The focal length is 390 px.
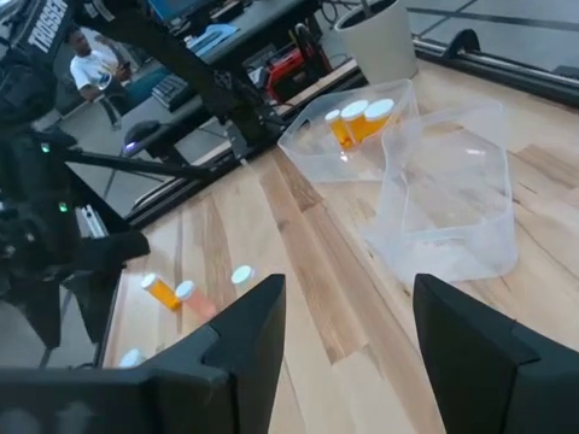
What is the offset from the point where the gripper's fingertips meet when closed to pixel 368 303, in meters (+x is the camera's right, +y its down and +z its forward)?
(0.069, 0.073, 0.303)

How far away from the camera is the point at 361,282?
0.44m

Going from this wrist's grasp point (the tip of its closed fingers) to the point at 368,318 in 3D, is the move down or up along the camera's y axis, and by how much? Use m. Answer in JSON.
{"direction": "down", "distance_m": 0.086}

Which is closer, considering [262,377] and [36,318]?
[262,377]

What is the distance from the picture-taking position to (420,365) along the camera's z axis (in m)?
0.33

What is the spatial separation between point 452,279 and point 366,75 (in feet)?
1.66

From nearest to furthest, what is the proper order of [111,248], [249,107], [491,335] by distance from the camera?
[491,335]
[111,248]
[249,107]

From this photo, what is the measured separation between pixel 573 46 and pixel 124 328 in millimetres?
2261

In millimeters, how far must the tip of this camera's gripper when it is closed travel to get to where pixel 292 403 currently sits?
311

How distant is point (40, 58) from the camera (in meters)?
0.41

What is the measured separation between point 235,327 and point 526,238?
38.3 cm

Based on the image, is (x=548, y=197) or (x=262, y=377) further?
(x=548, y=197)

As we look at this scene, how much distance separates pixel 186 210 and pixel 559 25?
2.27 meters

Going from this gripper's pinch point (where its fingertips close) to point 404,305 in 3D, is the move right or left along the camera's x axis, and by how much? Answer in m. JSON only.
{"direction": "right", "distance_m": 0.100}

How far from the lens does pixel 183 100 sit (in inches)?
49.90

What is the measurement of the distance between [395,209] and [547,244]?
16.7cm

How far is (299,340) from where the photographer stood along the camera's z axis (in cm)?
42.4

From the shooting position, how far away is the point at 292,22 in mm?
1193

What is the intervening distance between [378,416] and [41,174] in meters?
0.38

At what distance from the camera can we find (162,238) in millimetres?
794

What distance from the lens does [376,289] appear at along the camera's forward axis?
41.9 cm

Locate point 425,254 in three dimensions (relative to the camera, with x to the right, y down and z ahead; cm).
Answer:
(12.9, 3.6, 36.1)

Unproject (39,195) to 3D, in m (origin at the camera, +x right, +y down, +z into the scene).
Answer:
(-0.232, -0.019, 0.369)

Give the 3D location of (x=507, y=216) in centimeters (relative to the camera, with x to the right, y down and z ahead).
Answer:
(18.6, -0.1, 32.0)

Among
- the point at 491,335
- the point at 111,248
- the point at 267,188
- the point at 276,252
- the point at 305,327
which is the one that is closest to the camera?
the point at 491,335

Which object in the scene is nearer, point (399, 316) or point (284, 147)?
point (399, 316)

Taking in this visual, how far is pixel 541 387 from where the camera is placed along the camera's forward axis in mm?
49
